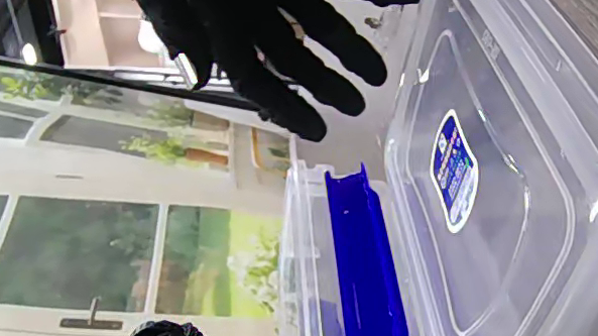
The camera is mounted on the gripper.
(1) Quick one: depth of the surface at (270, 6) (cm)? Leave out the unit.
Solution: 32.4
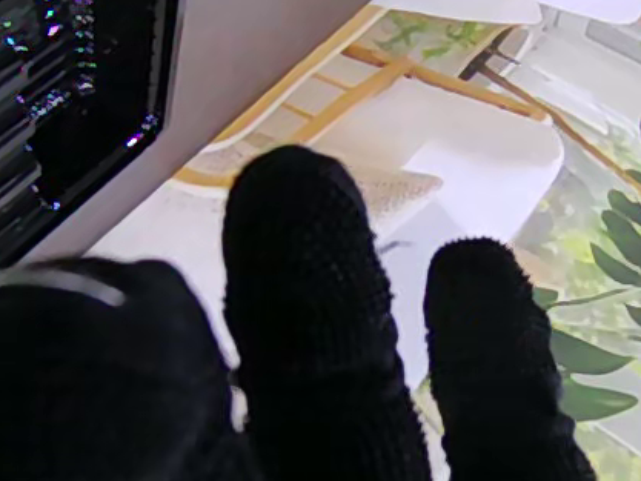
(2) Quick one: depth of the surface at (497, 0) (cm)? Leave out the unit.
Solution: 63.6
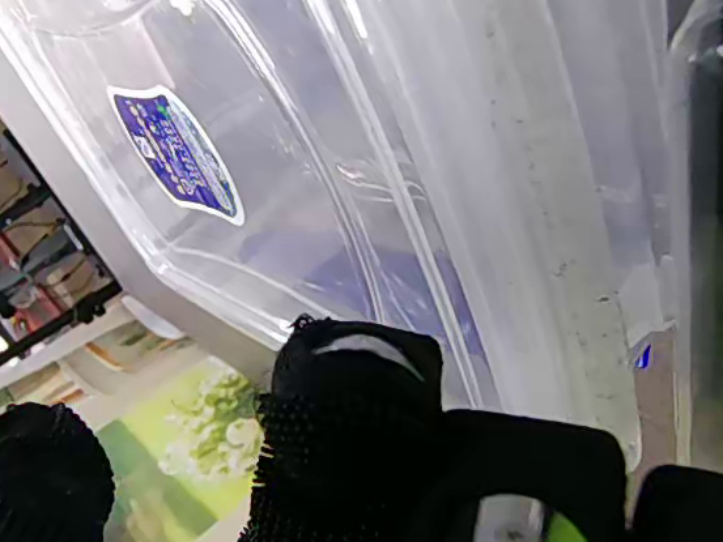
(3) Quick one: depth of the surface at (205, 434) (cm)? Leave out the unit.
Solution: 63.7
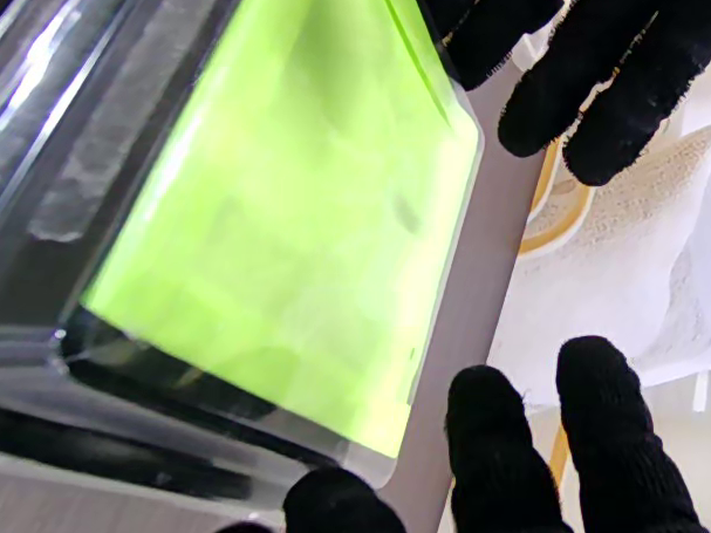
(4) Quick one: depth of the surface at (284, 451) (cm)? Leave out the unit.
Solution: 16.0
